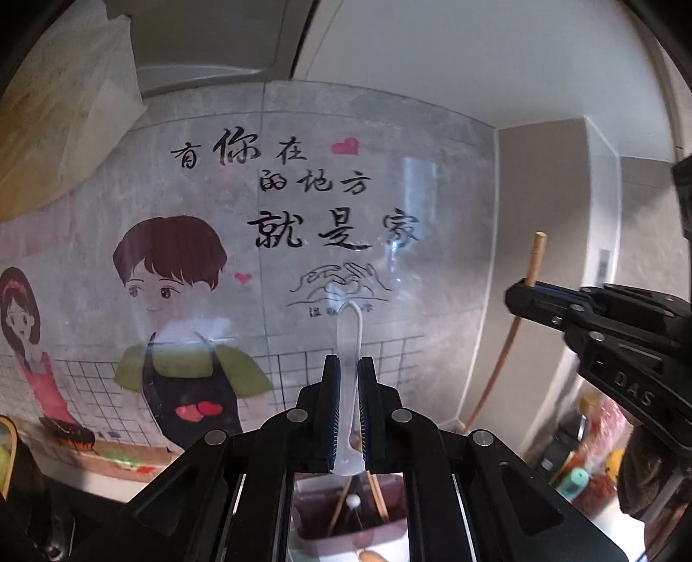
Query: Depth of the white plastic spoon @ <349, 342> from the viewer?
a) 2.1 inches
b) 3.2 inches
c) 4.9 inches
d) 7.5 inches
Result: c) 4.9 inches
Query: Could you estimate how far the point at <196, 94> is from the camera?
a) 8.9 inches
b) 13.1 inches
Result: a) 8.9 inches
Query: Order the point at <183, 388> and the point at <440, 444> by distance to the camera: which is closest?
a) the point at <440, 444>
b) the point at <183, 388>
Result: a) the point at <440, 444>
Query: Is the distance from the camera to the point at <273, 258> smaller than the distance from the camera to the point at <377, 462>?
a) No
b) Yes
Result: a) No
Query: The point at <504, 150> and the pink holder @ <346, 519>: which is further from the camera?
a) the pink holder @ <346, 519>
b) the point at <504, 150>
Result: b) the point at <504, 150>
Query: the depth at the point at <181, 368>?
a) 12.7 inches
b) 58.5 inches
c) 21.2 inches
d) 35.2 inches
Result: a) 12.7 inches
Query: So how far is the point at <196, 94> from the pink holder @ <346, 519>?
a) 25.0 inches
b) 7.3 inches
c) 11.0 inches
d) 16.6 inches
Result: a) 25.0 inches
